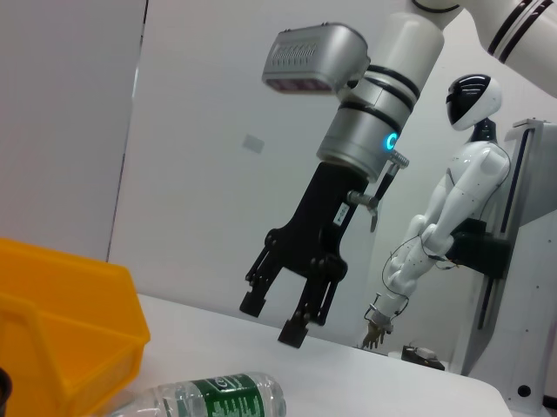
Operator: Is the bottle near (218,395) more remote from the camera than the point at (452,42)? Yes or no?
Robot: no
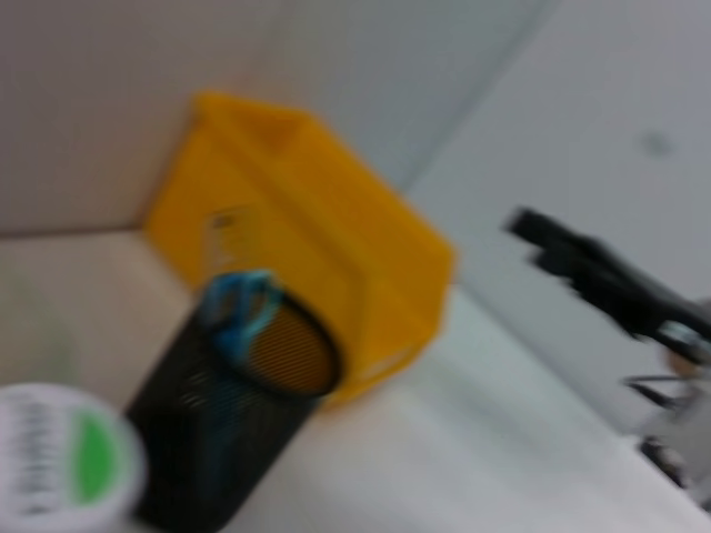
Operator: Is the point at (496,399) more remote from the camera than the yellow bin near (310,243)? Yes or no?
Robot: yes
